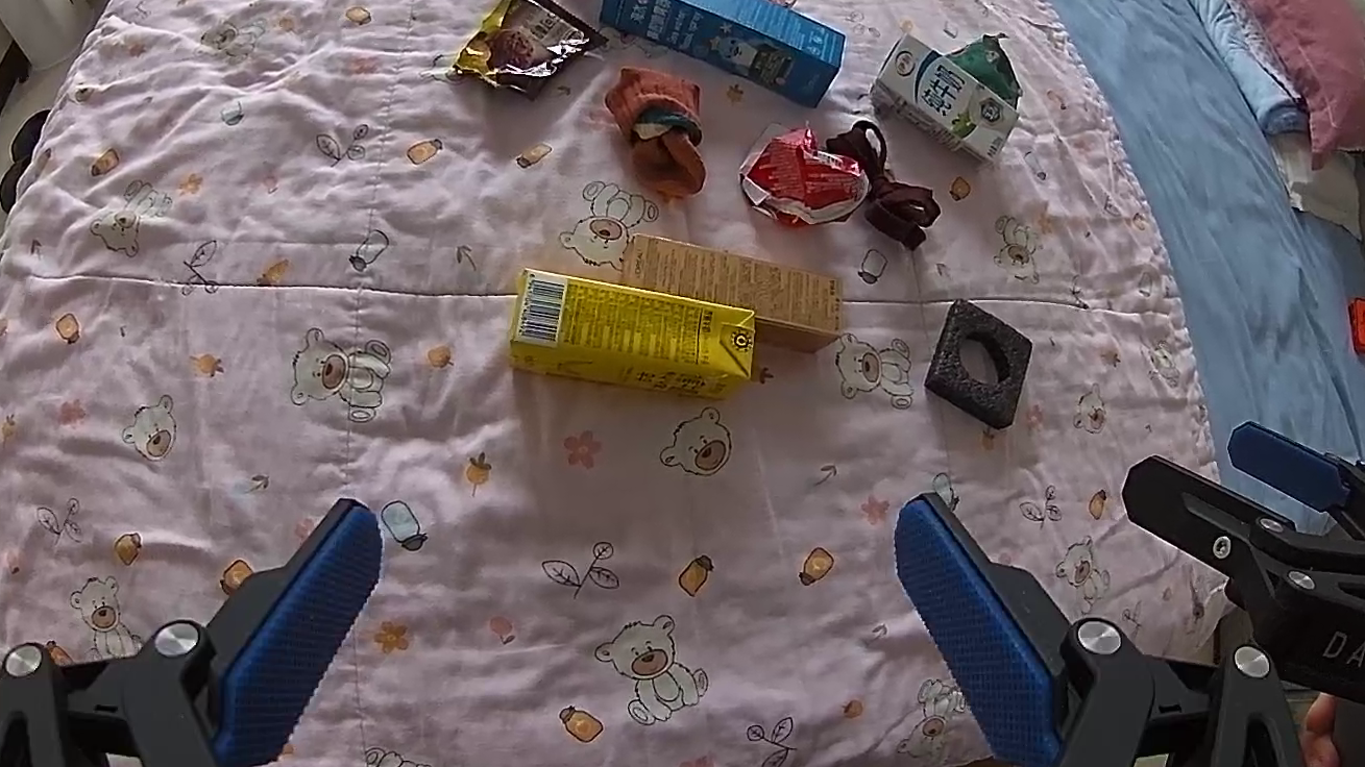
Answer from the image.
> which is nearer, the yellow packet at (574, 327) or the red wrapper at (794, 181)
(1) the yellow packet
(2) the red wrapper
1
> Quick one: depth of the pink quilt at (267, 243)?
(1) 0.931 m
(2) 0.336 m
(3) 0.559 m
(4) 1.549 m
2
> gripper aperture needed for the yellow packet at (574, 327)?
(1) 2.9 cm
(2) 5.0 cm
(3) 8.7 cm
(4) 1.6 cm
2
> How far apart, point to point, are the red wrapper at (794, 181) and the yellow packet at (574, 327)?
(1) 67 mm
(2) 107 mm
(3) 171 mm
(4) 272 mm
3
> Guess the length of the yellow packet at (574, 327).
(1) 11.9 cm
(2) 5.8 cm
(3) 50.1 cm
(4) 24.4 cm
1
